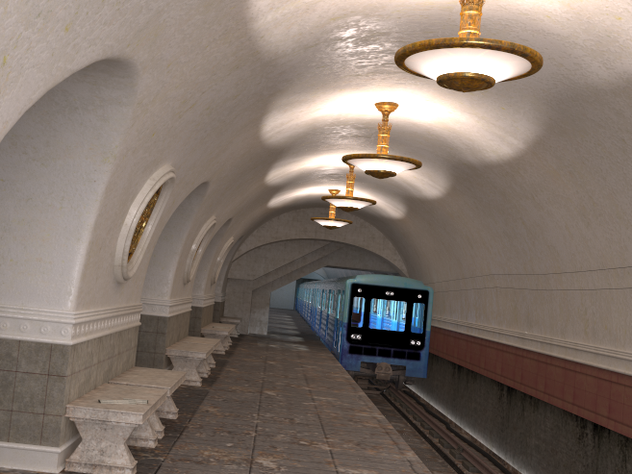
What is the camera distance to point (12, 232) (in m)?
6.44

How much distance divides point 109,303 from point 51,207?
169 centimetres

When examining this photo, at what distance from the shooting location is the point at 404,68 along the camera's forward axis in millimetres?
6237

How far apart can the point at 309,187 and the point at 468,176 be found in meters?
6.99

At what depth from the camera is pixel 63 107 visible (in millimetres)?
5856

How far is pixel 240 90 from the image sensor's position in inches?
317

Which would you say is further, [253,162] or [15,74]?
[253,162]

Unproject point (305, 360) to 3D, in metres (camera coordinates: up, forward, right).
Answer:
(-2.76, 19.19, -0.24)

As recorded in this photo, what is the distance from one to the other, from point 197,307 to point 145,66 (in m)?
13.3

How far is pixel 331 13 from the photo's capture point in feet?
22.8

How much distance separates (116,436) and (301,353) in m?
14.6

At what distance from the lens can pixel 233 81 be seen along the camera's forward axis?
24.7 ft

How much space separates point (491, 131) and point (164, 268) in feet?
16.5

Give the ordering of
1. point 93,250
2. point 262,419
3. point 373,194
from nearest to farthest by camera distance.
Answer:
point 93,250 → point 262,419 → point 373,194

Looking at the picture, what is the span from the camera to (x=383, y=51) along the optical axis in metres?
8.46

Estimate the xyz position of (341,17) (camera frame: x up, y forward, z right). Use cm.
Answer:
(183, 714, 21)

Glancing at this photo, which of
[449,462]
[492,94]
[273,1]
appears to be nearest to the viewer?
[273,1]

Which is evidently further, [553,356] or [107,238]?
[553,356]

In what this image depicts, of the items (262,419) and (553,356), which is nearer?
(262,419)

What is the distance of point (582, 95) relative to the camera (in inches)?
321

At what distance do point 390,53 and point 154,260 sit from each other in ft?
17.8

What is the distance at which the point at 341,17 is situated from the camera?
7.14 meters

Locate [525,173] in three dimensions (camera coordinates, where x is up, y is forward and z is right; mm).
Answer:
(821, 11247, 2693)
